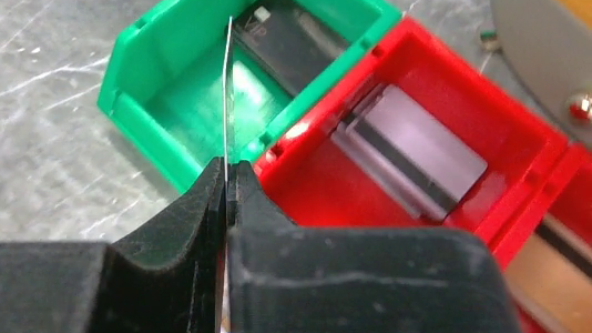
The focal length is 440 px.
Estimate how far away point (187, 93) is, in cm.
34.7
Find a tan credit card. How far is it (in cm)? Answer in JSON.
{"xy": [551, 273], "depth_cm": 27.9}
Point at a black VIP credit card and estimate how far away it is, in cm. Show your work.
Position in the image: (292, 46)
Edges: (260, 65), (311, 14)
Apparent size = √((311 − 260)² + (65 − 14)²) = 72 px
True size ≈ 5.7 cm
Distance from the camera = focal length × true size / apparent size = 440 × 5.7 / 72 = 34.8 cm
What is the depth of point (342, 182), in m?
0.32
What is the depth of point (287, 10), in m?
0.34
